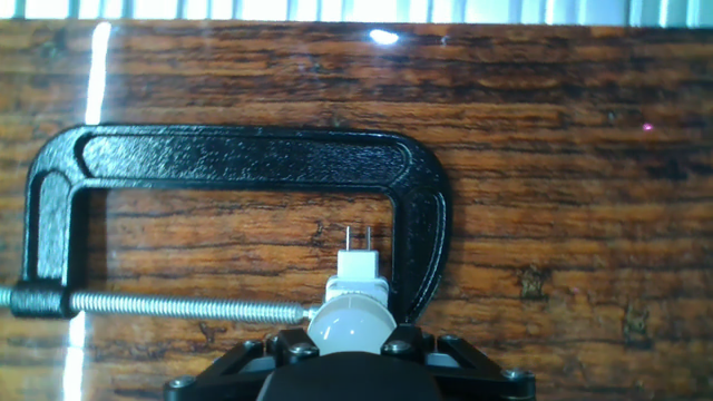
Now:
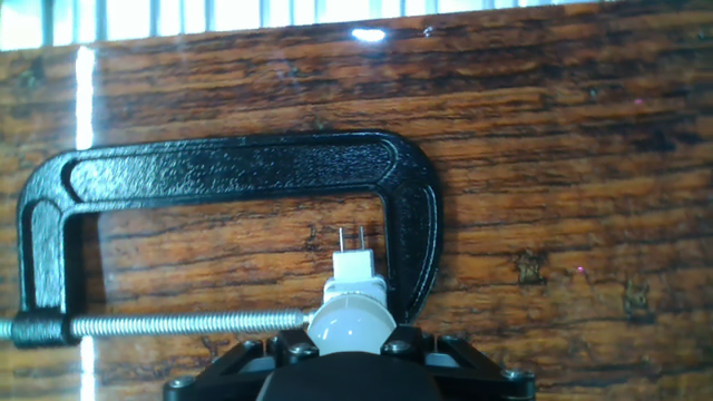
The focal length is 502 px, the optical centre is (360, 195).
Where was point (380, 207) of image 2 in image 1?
[389, 210]
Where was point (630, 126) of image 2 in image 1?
[643, 152]
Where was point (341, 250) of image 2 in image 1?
[346, 248]
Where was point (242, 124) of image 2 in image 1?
[259, 114]
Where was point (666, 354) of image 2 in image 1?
[660, 381]
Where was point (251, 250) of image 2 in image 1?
[257, 240]
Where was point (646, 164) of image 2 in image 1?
[657, 191]
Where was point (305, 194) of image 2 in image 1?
[316, 190]
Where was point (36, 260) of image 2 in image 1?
[41, 230]
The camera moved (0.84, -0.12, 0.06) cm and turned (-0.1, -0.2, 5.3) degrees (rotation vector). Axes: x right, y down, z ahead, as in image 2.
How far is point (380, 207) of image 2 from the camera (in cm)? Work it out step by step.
Same point in image 1: (389, 210)
Lens distortion: small
Without the rotation = (389, 210) rotated by (0.1, 0.2, -5.3) degrees = (392, 206)
Shift in x = 392 − 380 = 12 px
Pixels from centre = 392 − 360 = 32 px
Depth = (focal length × move right − pixels from centre × move ahead) / shift = (502 × 0.84 − 32 × 0.06) / 12 = (421.68 − 1.92) / 12 = 419.76 / 12 = 35.0 cm
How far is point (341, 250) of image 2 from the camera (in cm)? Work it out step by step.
Same point in image 1: (346, 248)
Lens distortion: small
Without the rotation = (346, 248) rotated by (0.1, 0.2, -5.3) degrees = (353, 248)
Shift in x = 353 − 341 = 12 px
Pixels from centre = 353 − 360 = -7 px
Depth = (focal length × move right − pixels from centre × move ahead) / shift = (502 × 0.84 − (-7) × 0.06) / 12 = (421.68 − (-0.42)) / 12 = 422.1 / 12 = 35.2 cm
